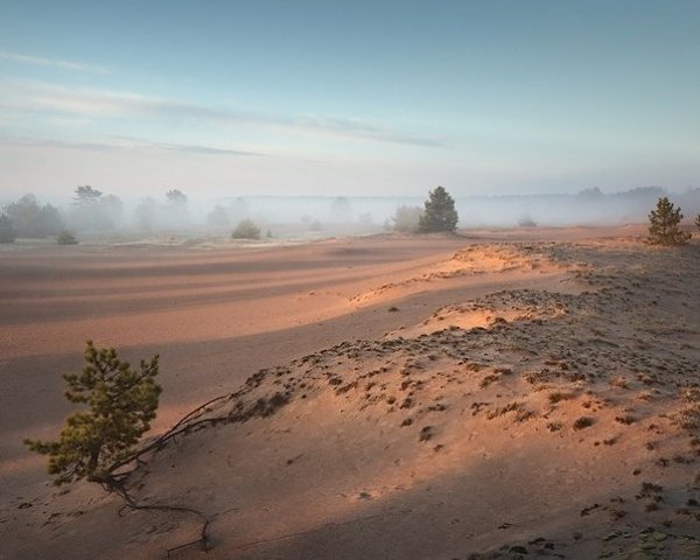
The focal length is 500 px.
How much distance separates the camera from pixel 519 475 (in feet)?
21.1

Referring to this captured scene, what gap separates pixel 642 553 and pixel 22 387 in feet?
57.0

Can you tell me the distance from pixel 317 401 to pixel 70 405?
9.16m

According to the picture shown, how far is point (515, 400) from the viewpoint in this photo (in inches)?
316

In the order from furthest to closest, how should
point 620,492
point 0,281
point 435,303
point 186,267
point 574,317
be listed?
point 186,267 → point 0,281 → point 435,303 → point 574,317 → point 620,492

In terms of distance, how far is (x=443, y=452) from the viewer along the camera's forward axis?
290 inches

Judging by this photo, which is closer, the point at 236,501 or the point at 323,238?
the point at 236,501

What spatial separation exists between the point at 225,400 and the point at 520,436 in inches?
282

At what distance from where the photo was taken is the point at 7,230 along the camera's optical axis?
64.9 m

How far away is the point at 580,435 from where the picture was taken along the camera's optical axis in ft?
22.6

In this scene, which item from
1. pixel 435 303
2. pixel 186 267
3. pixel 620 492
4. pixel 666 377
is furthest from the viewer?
pixel 186 267

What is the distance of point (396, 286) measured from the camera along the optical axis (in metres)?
23.6

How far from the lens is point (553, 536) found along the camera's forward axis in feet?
16.4

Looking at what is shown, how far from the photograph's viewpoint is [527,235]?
61750 mm

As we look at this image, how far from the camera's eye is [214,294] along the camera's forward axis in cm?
3030

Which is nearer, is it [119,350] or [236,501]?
[236,501]

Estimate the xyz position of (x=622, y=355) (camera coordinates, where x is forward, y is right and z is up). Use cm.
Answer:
(1042, 567, -157)

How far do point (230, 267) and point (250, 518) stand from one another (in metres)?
34.9

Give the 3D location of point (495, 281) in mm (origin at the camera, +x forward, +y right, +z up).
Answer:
(21047, 6104, -74)

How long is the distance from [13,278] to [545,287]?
1295 inches

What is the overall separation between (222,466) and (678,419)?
7.17 m

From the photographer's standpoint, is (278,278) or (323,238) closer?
(278,278)

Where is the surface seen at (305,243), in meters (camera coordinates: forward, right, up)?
(65.38, -5.86, 4.80)
